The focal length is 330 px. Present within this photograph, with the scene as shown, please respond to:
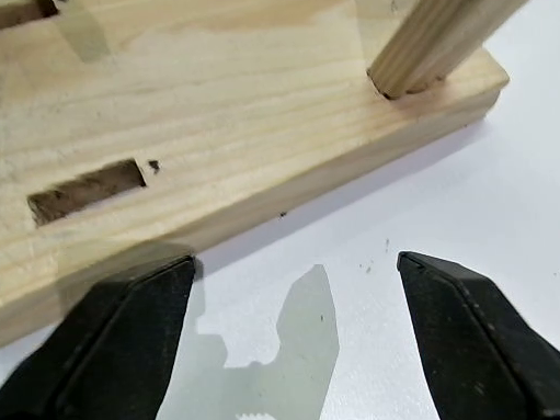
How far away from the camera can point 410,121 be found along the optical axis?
0.145 metres

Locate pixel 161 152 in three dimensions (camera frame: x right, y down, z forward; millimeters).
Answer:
(-41, -19, 119)

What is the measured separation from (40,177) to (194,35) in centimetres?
8.1

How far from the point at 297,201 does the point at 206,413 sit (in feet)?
0.291

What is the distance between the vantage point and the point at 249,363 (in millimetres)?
119

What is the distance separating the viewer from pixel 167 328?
3.19 inches

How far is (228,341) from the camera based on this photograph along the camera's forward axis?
4.81 inches

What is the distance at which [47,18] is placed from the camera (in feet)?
0.458

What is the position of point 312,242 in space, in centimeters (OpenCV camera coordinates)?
(1.4, 1.4, 14.1)

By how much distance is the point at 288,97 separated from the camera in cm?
13.9

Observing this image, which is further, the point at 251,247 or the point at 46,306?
the point at 251,247

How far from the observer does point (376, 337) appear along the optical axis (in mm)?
126

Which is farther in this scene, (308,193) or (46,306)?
(308,193)

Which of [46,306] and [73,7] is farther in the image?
[73,7]

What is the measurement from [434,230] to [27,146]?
0.159m

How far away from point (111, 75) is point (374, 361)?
0.478 feet

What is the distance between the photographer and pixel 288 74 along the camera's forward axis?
14.4 cm

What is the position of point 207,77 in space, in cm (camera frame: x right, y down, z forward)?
(-2.8, -5.1, 13.6)

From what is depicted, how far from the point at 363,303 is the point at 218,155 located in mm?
81

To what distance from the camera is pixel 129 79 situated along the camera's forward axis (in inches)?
5.13

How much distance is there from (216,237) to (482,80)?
144 mm
